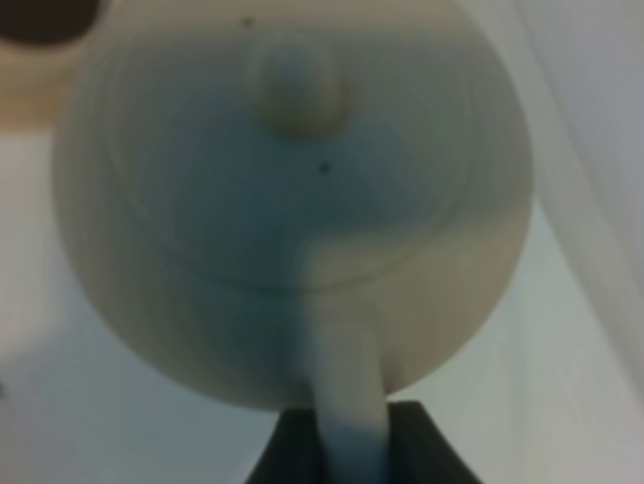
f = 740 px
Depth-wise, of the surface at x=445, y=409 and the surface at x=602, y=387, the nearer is the surface at x=445, y=409.
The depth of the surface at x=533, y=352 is fourteen inches.
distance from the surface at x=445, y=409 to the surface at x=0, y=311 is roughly seven inches
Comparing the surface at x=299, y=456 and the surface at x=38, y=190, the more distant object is the surface at x=38, y=190.
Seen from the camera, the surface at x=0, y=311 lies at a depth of nine inches.
